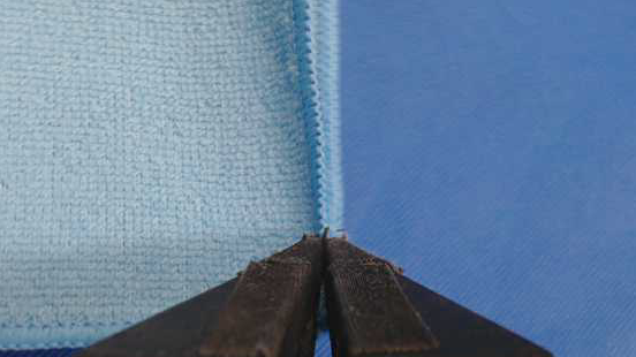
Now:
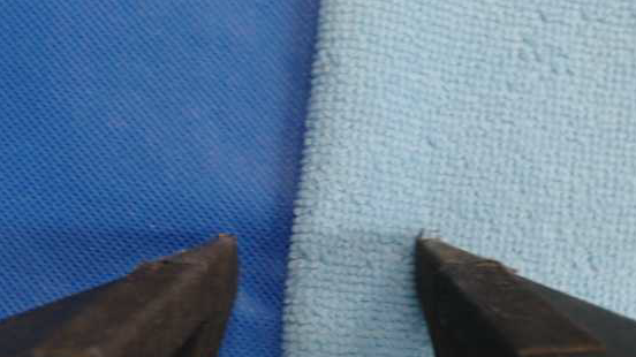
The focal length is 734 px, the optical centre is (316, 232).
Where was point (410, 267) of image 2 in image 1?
moved
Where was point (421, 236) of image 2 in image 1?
moved
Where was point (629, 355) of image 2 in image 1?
on the gripper
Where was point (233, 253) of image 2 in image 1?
moved
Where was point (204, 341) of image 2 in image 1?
on the gripper
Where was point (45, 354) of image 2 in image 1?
on the gripper
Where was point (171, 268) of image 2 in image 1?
on the gripper
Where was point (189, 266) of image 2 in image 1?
on the gripper
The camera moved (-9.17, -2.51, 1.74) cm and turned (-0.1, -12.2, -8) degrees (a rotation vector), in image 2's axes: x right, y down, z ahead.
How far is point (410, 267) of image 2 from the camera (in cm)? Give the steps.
Same point in image 1: it moved, so can't triangulate
Estimated depth ≈ 15.6 cm
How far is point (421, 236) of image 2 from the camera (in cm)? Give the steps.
Same point in image 1: it moved, so can't triangulate
Estimated depth ≈ 15.7 cm
